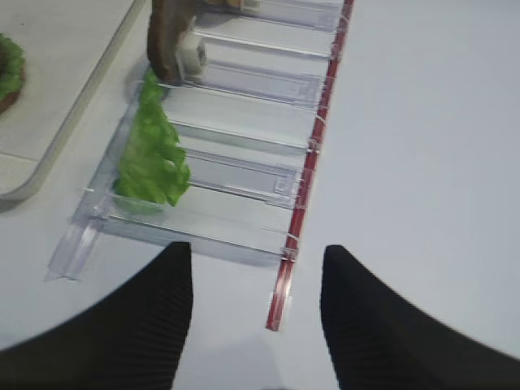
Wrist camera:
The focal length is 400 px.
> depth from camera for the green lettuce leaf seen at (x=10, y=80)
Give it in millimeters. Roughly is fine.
382
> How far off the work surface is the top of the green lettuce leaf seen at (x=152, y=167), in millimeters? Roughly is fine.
99
